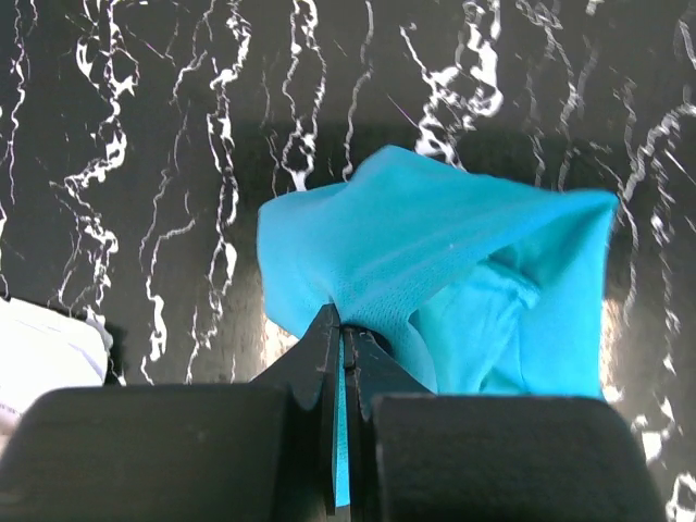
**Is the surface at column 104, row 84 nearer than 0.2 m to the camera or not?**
no

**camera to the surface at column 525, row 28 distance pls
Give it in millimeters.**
301

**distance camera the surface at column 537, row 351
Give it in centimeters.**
25.6

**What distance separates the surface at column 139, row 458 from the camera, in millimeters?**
31

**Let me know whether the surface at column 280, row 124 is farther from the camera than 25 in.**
no

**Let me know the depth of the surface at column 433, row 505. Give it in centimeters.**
2.9

